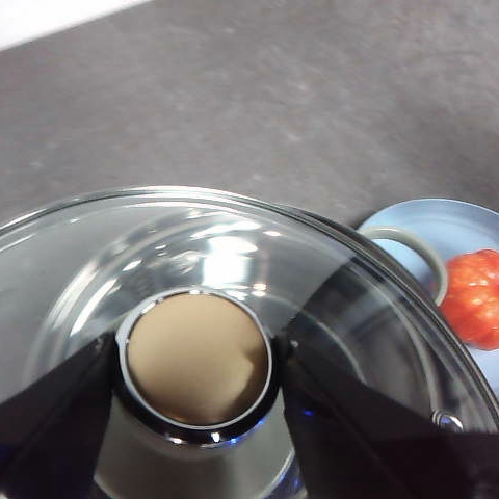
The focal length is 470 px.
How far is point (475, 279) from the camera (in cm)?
37.6
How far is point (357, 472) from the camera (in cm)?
8.7
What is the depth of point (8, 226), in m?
0.179
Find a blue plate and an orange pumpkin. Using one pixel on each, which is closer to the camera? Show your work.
Blue plate: pixel (438, 224), depth ≈ 47.7 cm
Orange pumpkin: pixel (483, 296), depth ≈ 36.8 cm
Comparison: 36.8 < 47.7
Closer: orange pumpkin
